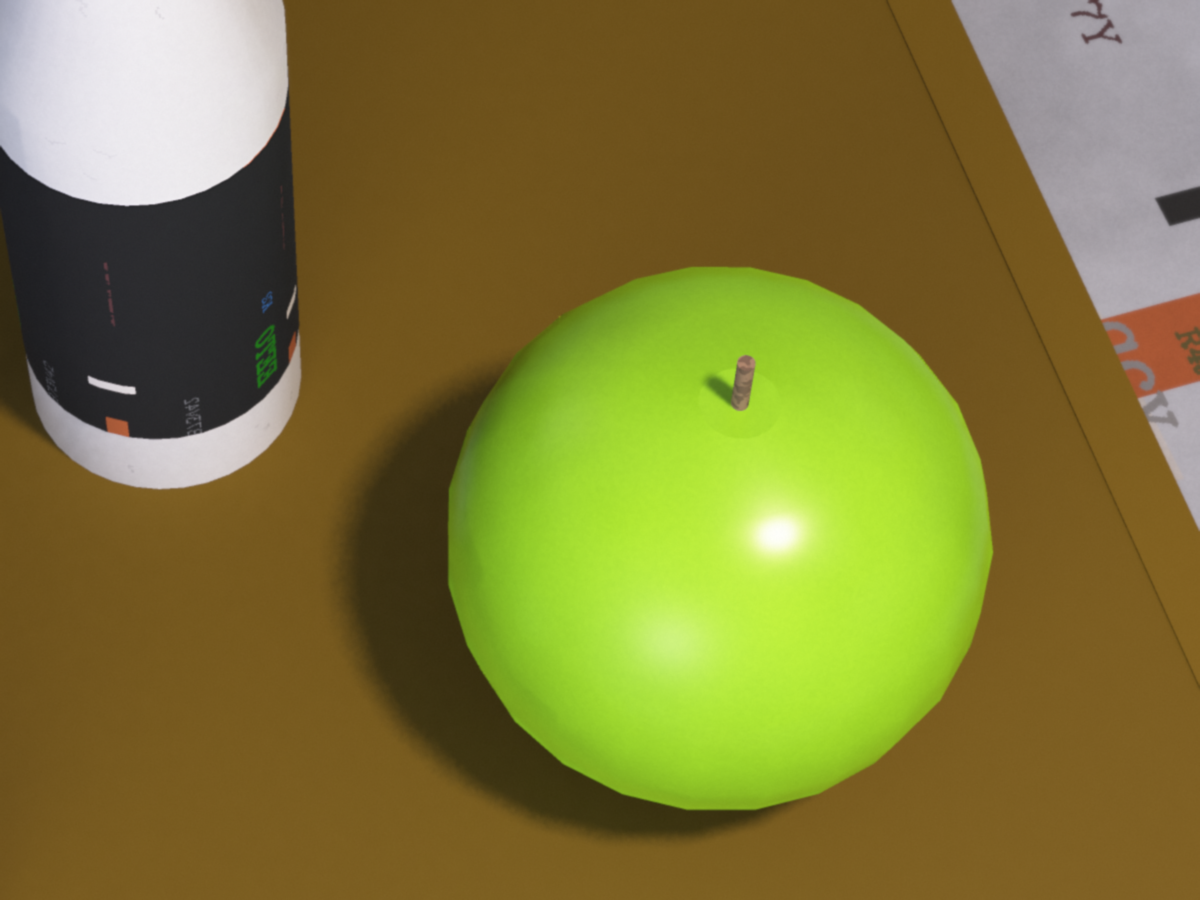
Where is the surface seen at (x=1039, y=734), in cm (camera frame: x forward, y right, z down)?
(51.8, 6.8, 4.4)

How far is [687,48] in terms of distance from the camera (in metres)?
0.585

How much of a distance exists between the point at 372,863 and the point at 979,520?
0.345 feet

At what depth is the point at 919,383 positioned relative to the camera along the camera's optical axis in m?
0.475

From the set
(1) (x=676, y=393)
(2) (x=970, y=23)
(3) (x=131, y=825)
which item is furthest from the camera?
(2) (x=970, y=23)

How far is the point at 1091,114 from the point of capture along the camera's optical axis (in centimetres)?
85.5

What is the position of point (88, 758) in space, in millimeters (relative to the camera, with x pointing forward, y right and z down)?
(507, -78, 47)

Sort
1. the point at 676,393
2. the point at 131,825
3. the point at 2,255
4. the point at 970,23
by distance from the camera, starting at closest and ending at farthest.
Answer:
the point at 676,393, the point at 131,825, the point at 2,255, the point at 970,23

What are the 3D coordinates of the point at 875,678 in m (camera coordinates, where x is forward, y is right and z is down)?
(0.463, 0.038, 0.032)

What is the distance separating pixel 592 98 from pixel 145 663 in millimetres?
132

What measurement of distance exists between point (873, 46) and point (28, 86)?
0.605 feet

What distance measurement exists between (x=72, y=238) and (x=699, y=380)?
93 mm

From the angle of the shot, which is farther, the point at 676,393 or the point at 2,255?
the point at 2,255

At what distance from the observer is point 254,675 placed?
51.6 centimetres

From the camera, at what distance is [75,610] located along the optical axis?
0.521 meters

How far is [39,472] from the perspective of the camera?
0.533 m

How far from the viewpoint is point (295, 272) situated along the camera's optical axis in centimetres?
51.7

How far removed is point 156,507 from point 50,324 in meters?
0.042

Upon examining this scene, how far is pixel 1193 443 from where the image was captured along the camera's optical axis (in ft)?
2.639

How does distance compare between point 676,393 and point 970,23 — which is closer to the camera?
point 676,393

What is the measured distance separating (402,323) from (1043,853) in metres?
0.137

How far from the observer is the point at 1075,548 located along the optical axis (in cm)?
53.6
